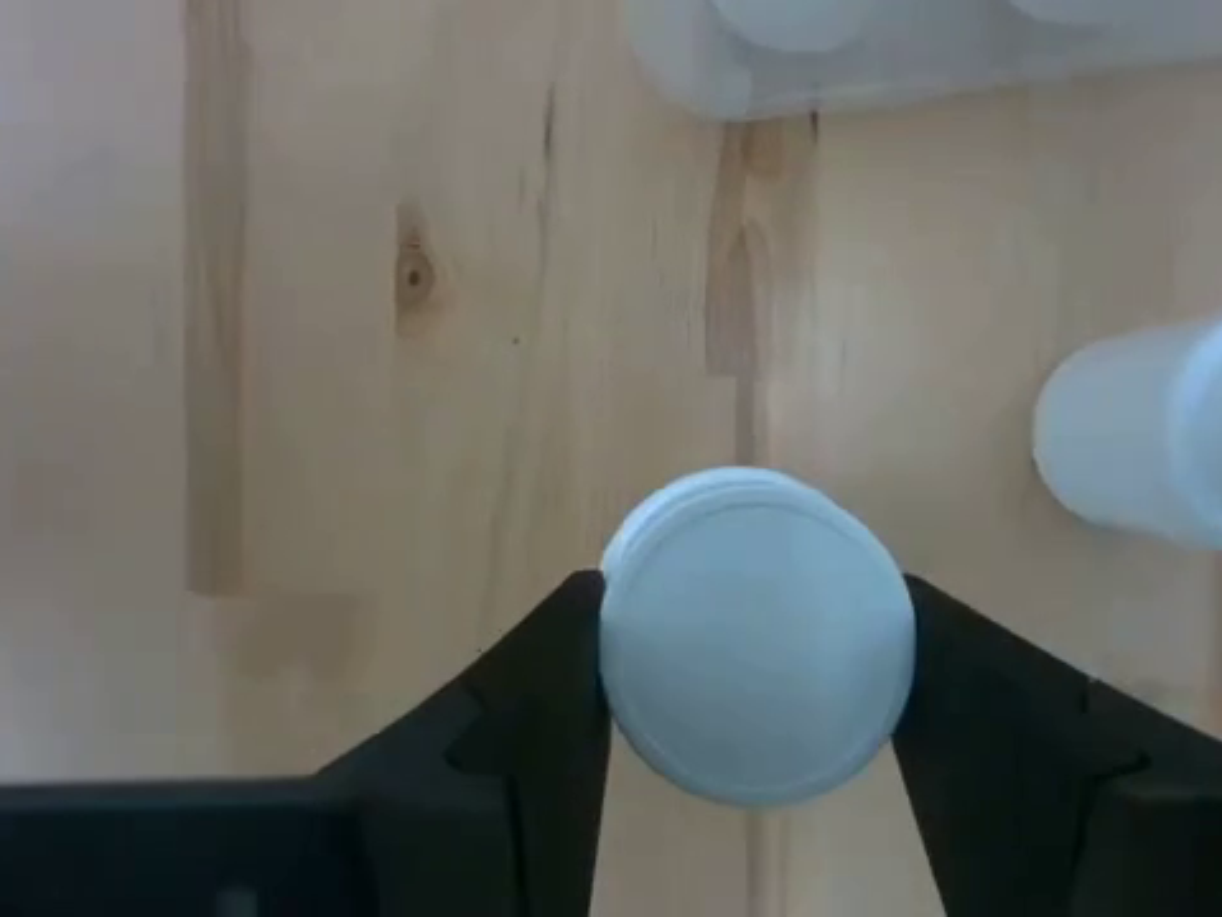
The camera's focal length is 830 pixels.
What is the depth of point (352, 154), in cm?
17.4
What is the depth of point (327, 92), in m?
0.174
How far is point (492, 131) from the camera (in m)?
0.175
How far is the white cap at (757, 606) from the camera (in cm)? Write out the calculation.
True size ≈ 3.8 cm
Endpoints: (757, 469), (757, 806)
Size in the image = 806 − 469 = 337 px
Distance = focal length × true size ÷ size in the image = 830 × 3.8 ÷ 337 = 9.4 cm
